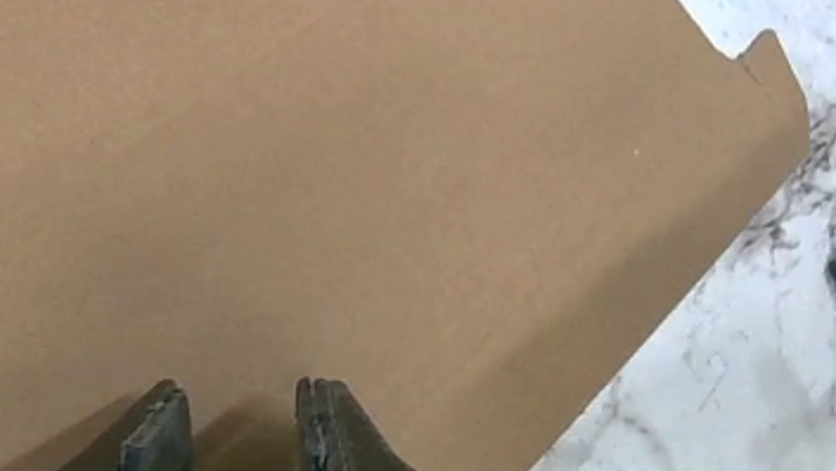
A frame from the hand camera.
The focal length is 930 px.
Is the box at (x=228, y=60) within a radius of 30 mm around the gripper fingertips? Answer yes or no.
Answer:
No
